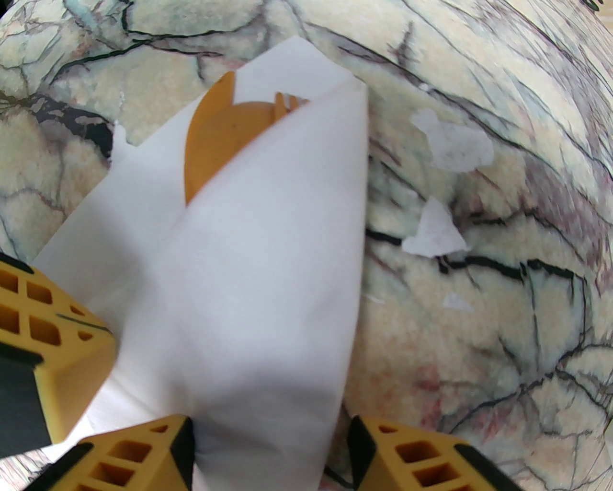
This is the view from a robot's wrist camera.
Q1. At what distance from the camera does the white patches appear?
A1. 99 millimeters

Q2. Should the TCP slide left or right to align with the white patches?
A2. right

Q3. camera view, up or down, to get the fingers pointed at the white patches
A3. up

